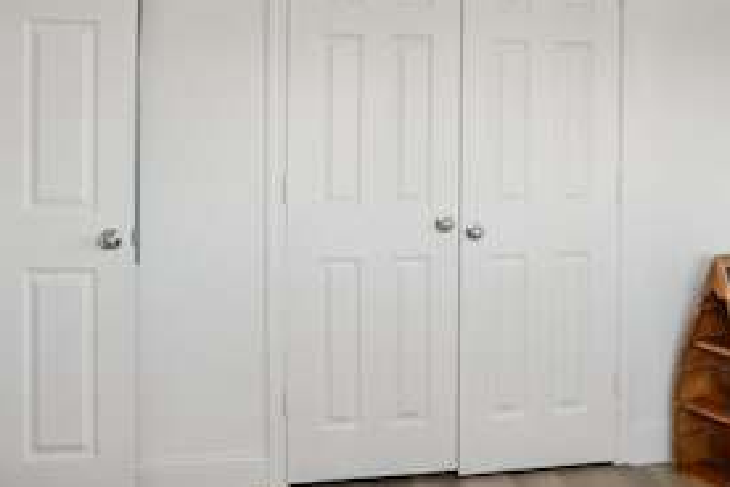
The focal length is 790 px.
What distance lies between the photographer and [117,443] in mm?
2863

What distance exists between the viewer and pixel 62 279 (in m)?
2.79

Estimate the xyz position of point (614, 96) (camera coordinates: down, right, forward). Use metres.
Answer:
(-0.57, 0.97, 2.90)

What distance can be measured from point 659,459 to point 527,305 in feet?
2.72

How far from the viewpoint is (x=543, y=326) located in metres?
3.03

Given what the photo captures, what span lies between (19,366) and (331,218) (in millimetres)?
1077

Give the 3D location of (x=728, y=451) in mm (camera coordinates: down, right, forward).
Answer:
(810, 1428, 3013)

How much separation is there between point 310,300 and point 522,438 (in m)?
0.96

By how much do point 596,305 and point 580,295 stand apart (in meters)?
0.08

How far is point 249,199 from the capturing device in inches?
114

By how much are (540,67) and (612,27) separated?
1.08 ft

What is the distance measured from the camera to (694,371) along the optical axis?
3004 millimetres

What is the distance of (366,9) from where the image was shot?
281 cm

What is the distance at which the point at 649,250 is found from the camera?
3.00 metres

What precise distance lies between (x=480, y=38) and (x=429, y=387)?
4.31 ft

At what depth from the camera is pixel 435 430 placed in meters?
3.05

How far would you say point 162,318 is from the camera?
2.93m

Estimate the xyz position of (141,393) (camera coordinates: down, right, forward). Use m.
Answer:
(0.49, -0.73, 2.96)
